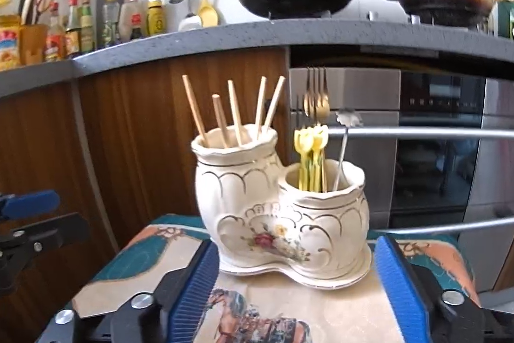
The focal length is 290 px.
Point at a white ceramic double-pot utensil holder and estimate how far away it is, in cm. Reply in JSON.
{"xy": [263, 224], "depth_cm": 26.2}
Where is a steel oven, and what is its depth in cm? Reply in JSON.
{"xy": [445, 150], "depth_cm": 53.0}
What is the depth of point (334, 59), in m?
0.516
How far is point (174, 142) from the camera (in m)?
0.533
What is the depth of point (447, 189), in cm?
56.6
